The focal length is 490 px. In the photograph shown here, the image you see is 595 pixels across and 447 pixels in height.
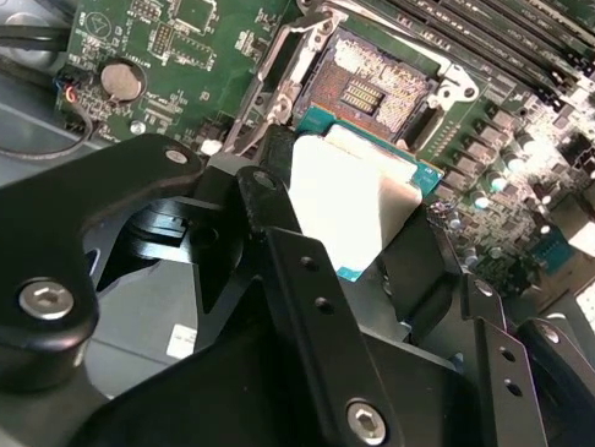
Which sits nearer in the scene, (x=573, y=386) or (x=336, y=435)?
(x=336, y=435)

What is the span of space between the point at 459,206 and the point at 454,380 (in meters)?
0.21

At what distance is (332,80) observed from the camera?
9.52 inches

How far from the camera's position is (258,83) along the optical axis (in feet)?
0.81

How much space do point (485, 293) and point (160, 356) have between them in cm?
12.6

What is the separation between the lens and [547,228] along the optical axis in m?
0.28

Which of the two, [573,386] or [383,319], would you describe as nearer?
[573,386]

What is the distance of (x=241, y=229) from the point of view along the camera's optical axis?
0.10 metres

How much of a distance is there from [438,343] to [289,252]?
4.6 cm

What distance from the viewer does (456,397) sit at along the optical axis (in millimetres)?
88

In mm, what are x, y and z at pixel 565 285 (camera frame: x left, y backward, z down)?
(-161, -284, 38)

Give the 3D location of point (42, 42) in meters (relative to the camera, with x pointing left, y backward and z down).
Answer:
(0.133, -0.253, -0.094)

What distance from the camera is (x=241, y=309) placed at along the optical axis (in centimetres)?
9.7

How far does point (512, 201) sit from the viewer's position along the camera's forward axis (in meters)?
0.28

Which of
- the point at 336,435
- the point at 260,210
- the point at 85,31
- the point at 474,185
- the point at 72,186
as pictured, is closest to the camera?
the point at 336,435

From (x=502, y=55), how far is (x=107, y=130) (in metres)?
0.21

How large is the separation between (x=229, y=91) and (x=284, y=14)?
0.05 meters

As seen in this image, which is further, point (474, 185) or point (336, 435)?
point (474, 185)

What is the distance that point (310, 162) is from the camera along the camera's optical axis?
15.1cm

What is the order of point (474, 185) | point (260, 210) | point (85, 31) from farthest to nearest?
point (474, 185) → point (85, 31) → point (260, 210)

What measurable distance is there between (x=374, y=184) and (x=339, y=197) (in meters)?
0.01

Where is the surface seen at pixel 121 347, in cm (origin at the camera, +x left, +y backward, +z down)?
(6.6, -18.5, 4.7)

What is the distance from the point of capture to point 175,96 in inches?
10.10
